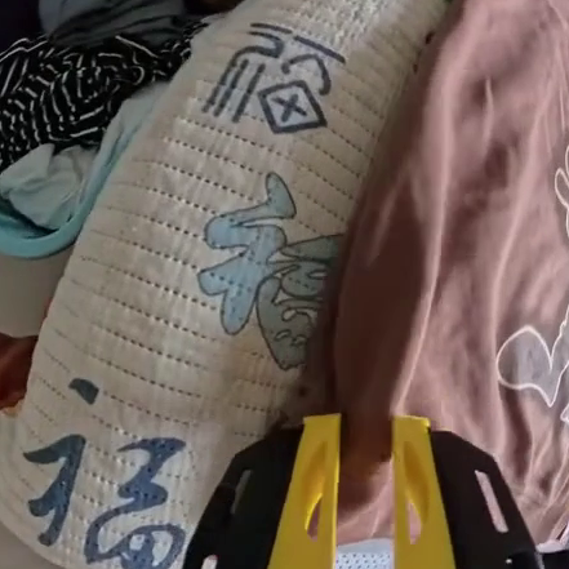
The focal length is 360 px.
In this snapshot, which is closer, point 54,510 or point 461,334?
point 54,510

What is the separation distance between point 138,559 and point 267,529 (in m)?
0.133

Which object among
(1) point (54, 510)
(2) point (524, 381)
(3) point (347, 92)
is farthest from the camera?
(2) point (524, 381)

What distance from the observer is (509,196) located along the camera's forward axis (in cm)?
21.0

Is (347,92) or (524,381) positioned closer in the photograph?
(347,92)

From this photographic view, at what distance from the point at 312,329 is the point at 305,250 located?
38mm

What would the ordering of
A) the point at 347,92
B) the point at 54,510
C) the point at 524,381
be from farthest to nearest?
the point at 524,381, the point at 347,92, the point at 54,510

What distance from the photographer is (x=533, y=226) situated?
9.03 inches

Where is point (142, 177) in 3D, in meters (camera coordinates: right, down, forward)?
(-0.068, -0.054, 0.173)

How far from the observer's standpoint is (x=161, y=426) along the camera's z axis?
0.152 meters

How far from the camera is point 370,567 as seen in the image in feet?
0.649

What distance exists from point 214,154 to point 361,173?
73 mm

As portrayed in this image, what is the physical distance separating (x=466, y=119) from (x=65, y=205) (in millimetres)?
391

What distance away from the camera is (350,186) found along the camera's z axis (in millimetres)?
187

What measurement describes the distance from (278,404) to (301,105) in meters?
0.150

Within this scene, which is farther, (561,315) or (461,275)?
(561,315)

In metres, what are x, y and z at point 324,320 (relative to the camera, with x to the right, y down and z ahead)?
(0.020, 0.018, 0.181)

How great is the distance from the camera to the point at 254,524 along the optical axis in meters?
0.070

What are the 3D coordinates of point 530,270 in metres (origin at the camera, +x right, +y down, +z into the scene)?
(0.177, -0.022, 0.232)

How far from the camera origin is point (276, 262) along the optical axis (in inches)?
6.77

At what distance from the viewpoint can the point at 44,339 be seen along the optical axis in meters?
0.171

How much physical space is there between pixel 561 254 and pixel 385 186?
19.7cm

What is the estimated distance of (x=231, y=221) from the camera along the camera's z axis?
0.169 metres
